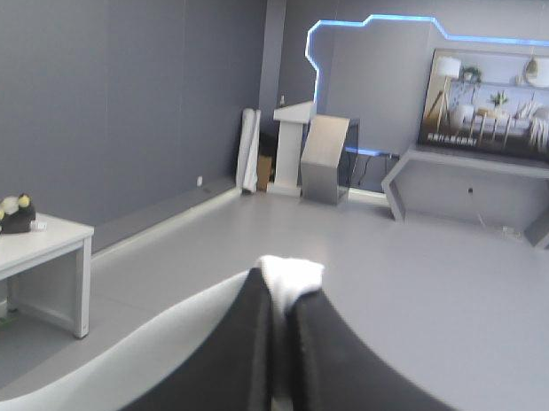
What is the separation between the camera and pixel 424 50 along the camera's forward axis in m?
4.107

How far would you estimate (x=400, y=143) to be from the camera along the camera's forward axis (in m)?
4.330

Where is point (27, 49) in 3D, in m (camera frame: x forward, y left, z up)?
(2.129, 1.213, 0.769)

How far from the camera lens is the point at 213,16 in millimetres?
3615

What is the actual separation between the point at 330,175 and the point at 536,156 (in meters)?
1.810

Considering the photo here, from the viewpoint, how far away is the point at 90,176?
2701 millimetres

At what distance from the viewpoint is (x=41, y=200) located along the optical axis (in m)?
2.411

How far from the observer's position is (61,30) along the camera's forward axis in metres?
2.288

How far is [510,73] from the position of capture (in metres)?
3.882

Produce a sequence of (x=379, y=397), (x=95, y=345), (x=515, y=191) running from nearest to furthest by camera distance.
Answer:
1. (x=379, y=397)
2. (x=95, y=345)
3. (x=515, y=191)

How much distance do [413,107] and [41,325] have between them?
3573 millimetres

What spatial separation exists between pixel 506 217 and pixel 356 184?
1.411 meters

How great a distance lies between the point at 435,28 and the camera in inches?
159.12

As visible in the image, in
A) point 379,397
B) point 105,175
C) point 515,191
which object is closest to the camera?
point 379,397

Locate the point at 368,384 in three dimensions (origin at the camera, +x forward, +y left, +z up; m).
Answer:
(0.069, -0.014, -0.027)

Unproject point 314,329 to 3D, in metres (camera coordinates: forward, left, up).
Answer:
(0.087, -0.008, -0.024)

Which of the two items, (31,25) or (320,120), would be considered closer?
(31,25)

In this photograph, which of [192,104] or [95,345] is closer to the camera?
[95,345]

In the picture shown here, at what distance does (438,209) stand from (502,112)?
41.29 inches

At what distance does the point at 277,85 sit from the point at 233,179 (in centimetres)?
114.3

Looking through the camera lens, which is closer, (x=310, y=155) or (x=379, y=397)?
(x=379, y=397)

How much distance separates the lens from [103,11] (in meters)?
2.521
